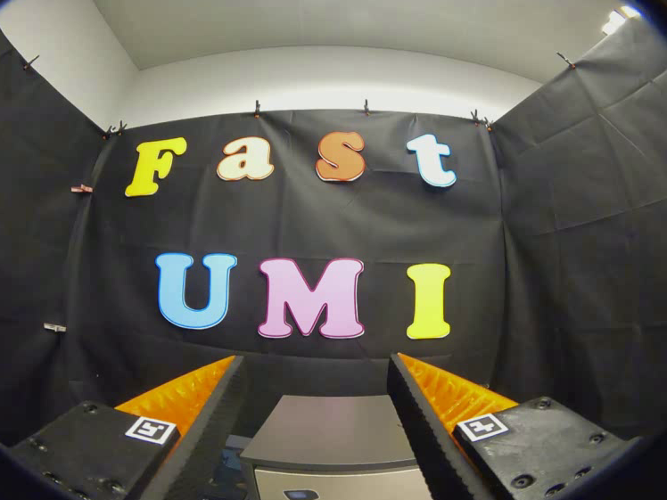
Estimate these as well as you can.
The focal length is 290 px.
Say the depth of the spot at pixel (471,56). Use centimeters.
200 cm

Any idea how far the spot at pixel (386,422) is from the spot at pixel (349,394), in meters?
0.49 m

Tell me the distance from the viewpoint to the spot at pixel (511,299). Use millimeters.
944 mm

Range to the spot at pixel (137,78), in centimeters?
188 cm

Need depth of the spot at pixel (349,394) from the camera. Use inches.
34 in

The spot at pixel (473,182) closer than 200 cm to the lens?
yes

